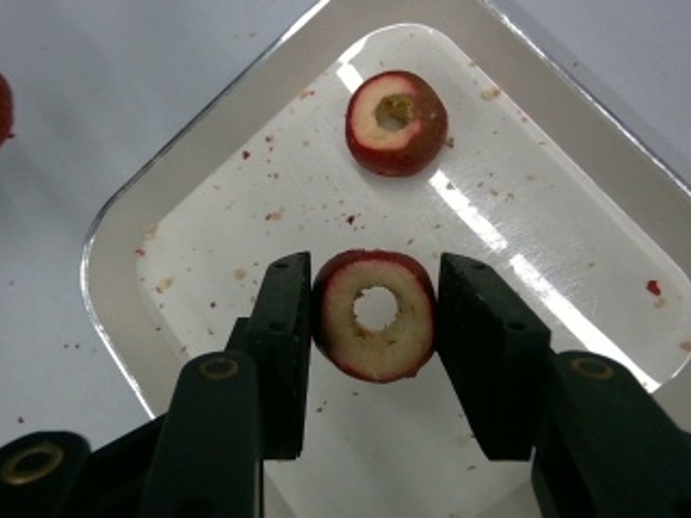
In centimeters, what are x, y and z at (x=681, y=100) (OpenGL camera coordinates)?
(9.3, 4.4, -13.2)

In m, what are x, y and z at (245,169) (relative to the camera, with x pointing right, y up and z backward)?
(-0.034, 0.030, -0.157)

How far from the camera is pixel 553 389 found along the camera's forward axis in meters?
0.066

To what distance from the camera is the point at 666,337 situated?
4.91 inches

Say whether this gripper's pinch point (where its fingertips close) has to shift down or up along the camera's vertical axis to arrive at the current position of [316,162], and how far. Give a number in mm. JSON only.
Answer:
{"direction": "up", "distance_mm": 37}

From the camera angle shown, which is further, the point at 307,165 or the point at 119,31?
the point at 119,31

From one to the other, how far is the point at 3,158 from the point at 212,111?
105 millimetres

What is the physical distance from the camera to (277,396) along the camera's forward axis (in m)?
0.071

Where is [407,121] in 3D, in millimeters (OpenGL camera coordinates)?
(17, 37, -127)

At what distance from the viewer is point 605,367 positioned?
6.7 centimetres

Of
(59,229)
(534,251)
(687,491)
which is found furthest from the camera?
(59,229)

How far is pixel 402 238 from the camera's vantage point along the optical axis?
0.467 feet

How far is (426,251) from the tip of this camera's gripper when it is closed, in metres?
0.034

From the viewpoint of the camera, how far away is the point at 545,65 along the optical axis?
0.123 meters

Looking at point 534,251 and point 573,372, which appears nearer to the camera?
point 573,372

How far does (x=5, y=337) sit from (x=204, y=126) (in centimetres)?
11.6

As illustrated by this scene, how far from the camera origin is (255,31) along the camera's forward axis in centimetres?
16.4

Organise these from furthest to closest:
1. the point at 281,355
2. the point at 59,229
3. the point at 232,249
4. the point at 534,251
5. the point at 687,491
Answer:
the point at 59,229
the point at 232,249
the point at 534,251
the point at 281,355
the point at 687,491

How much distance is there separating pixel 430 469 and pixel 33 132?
0.192m

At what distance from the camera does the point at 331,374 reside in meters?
0.144

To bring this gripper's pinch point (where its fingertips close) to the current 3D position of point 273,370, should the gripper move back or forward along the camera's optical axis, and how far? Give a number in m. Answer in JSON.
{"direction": "back", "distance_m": 0.042}

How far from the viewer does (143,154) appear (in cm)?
17.0

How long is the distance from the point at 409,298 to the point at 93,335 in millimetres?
134

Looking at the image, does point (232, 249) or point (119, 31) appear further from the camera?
point (119, 31)

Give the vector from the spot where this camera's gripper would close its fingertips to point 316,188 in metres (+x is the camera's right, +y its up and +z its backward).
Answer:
(-0.015, 0.029, -0.038)

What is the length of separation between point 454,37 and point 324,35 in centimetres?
4.0

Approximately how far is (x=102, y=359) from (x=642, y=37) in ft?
0.660
